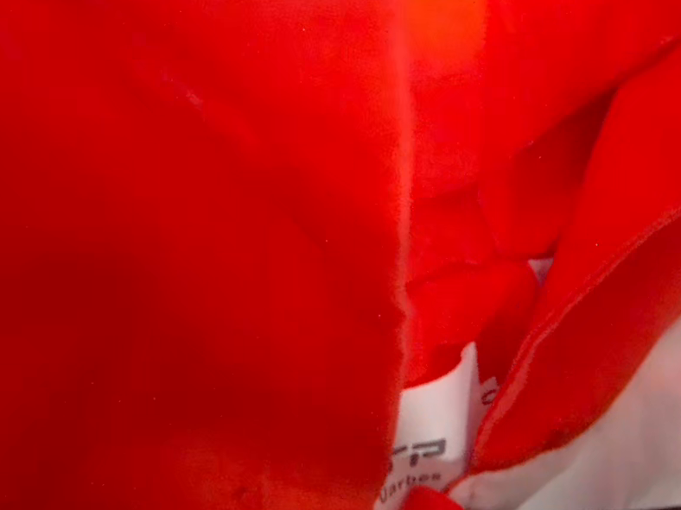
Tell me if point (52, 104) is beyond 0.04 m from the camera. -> yes
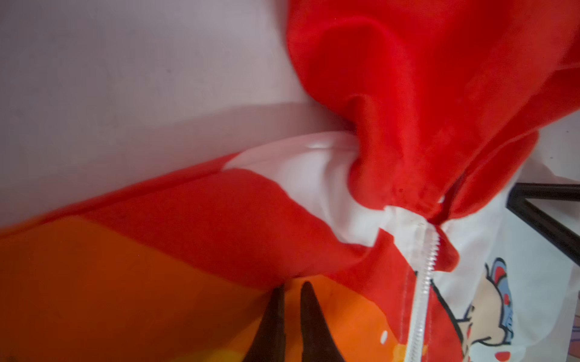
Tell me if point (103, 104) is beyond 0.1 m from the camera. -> no
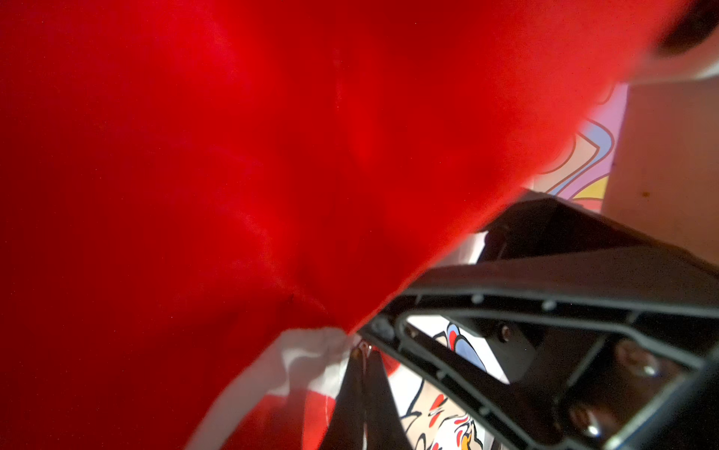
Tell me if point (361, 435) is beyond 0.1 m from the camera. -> no
